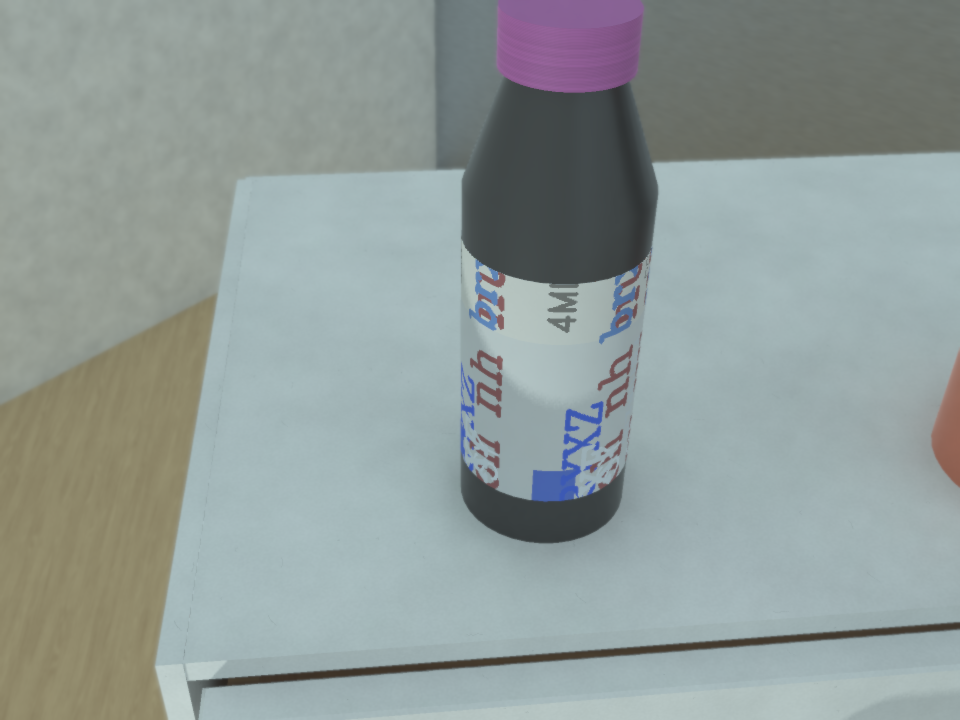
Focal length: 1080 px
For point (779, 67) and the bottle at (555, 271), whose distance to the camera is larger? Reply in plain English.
point (779, 67)
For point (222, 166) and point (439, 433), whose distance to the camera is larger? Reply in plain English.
point (222, 166)
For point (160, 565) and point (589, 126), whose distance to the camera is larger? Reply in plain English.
point (160, 565)
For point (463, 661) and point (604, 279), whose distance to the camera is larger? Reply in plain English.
point (463, 661)
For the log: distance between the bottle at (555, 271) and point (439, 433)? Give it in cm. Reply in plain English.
Around 9.7cm.
